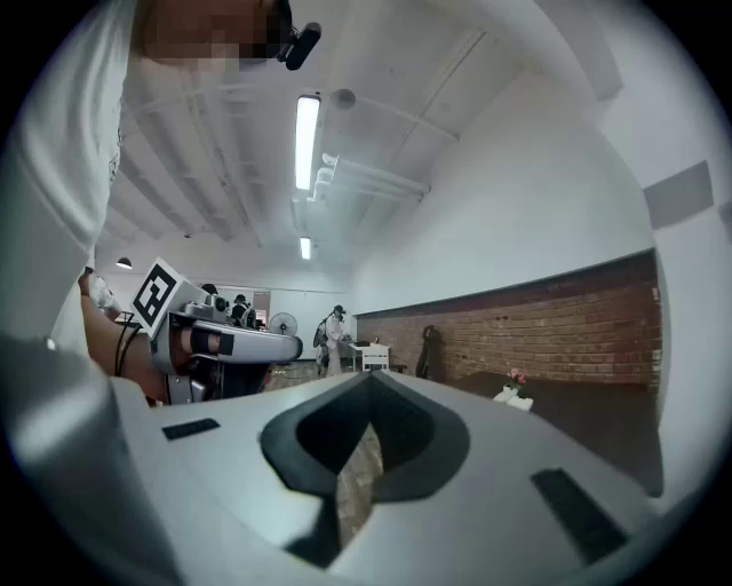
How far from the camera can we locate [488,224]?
1178 mm

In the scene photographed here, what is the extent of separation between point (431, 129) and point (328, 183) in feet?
4.273

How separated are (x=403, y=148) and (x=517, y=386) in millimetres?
2421

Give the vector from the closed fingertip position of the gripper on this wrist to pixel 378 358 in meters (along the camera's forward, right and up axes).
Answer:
(2.175, 0.100, -0.963)

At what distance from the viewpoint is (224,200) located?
2654 millimetres

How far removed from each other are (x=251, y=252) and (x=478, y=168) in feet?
18.154

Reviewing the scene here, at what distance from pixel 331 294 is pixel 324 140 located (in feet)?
12.695

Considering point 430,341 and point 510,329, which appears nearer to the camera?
point 510,329

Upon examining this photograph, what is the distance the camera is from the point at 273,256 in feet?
15.182

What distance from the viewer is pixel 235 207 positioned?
8.630 ft

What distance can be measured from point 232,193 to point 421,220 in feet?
10.197

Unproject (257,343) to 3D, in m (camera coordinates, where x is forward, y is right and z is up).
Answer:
(0.107, -0.081, -0.042)

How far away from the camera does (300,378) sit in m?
3.168

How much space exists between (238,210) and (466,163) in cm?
379.1

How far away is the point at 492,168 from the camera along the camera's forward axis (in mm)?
1086

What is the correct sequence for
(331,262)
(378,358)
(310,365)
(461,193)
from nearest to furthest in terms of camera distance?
(461,193) → (378,358) → (310,365) → (331,262)

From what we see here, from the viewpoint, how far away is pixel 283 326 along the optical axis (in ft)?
13.862

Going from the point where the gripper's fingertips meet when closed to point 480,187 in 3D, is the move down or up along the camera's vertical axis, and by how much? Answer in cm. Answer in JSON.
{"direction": "up", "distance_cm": 90.4}

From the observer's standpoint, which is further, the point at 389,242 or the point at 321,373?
the point at 321,373

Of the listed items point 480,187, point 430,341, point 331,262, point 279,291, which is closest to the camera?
point 480,187

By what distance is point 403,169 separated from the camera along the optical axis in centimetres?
203.3

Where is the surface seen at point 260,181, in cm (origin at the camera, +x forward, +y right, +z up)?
(228.8, -182.4, 171.2)

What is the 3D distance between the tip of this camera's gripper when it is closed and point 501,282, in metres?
1.361

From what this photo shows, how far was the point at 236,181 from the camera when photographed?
83.56 inches

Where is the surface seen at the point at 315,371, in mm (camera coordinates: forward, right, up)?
(3639, -1299, -1983)

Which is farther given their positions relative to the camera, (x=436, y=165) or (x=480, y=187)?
(x=436, y=165)

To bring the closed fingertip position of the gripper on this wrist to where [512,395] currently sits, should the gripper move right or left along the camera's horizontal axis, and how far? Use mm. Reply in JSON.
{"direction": "right", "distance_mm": 755}
